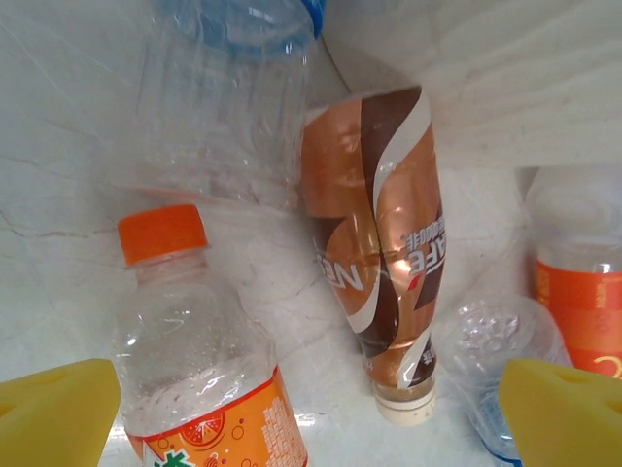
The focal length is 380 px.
The forward offset of the orange-capped bottle near 190,331 from the gripper's fingertips along the approach axis is 3.6 cm.
Looking through the camera, the brown-label bottle near 374,262 is about 15.3 cm away.
In this image, the brown-label bottle near 374,262 sits on the gripper's right.
To be in line with the orange-capped bottle near 190,331, the fingertips should slide 4.1 cm to the left.
